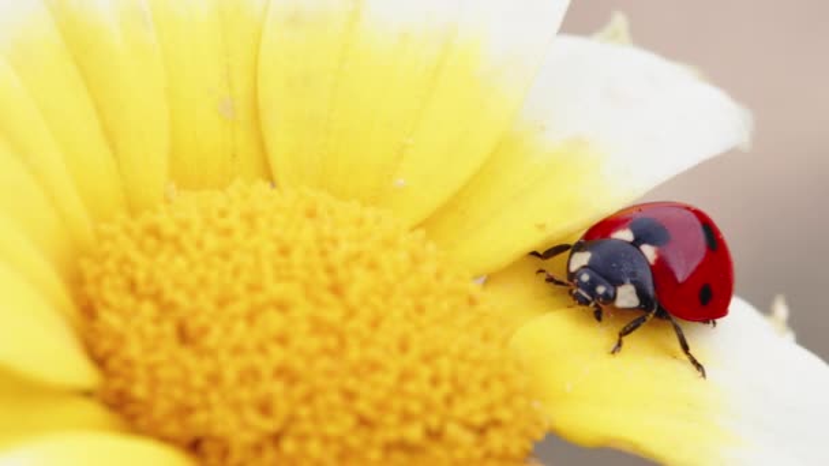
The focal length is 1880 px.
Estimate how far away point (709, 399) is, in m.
0.060
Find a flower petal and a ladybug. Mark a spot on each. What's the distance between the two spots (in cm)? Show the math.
Flower petal: at (585, 149), depth: about 6.4 cm
Ladybug: at (651, 267), depth: about 6.2 cm
Offset in the image plane: about 0.4 cm
Depth offset = 6.4 - 6.2 = 0.2 cm
Total distance = sqrt(offset in the image plane^2 + depth offset^2) = sqrt(0.4^2 + 0.2^2) = 0.4 cm
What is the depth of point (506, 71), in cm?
6.4
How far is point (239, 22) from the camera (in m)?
0.063
